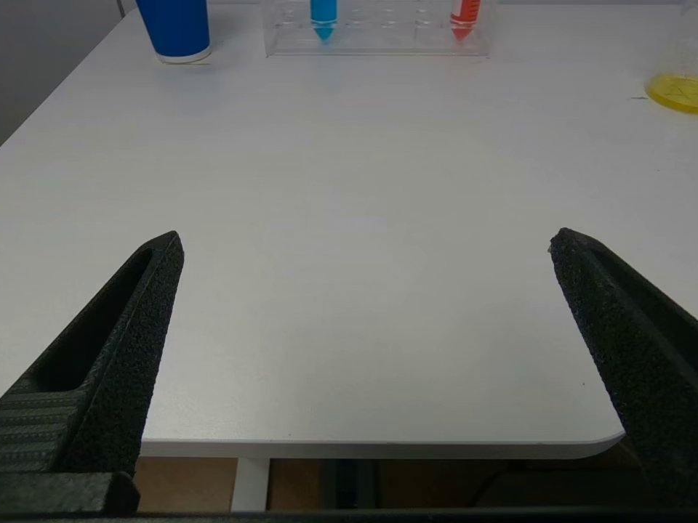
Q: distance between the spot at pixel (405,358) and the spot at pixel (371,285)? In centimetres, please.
~5.2cm

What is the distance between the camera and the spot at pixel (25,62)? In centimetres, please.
~71.2cm

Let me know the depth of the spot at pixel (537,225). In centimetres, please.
~31.5cm

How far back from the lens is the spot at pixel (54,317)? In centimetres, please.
~25.8cm

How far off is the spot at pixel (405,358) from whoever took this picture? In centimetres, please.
~24.3cm

